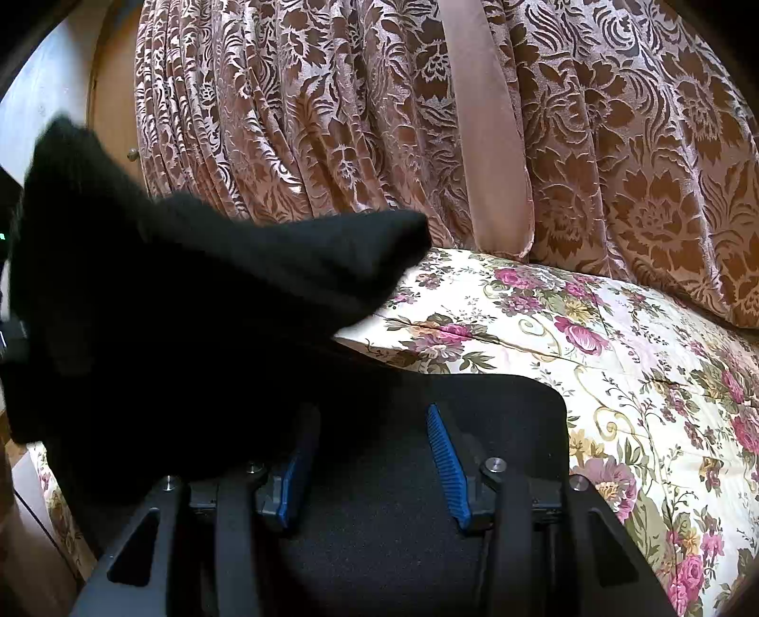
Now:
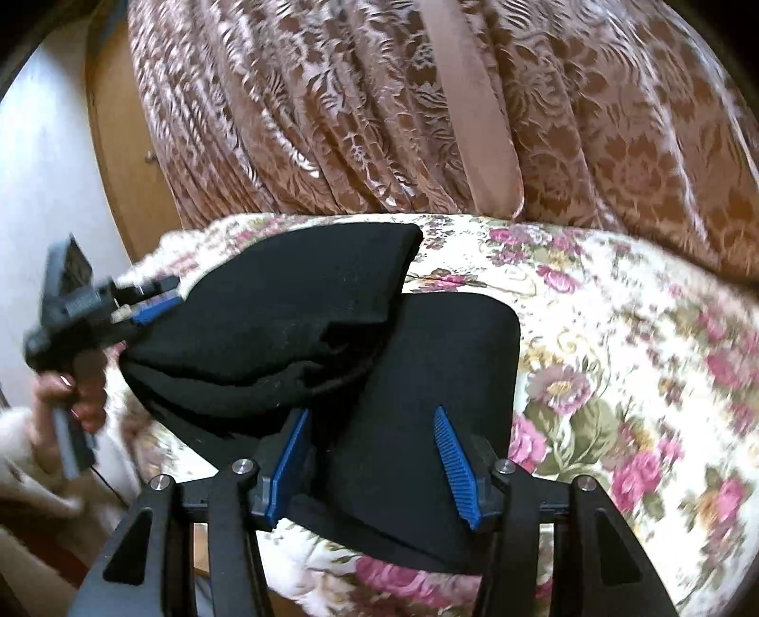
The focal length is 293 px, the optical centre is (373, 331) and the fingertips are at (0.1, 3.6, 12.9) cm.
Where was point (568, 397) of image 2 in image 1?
[613, 503]
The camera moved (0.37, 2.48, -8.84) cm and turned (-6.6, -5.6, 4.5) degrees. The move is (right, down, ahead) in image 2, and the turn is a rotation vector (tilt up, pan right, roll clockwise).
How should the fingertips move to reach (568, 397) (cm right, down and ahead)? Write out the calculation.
Same point in image 1: (613, 503)
Lens distortion: too large to triangulate
Depth by eye ≈ 18.5 cm
Right of the camera ≈ 15.0 cm
Down from the camera ≈ 5.0 cm
From the fingertips = (right, down, depth) - fingertips = (15.0, 5.0, 18.5) - (0.1, 3.6, 12.9) = (14.9, 1.4, 5.6) cm
Between the fingers? no
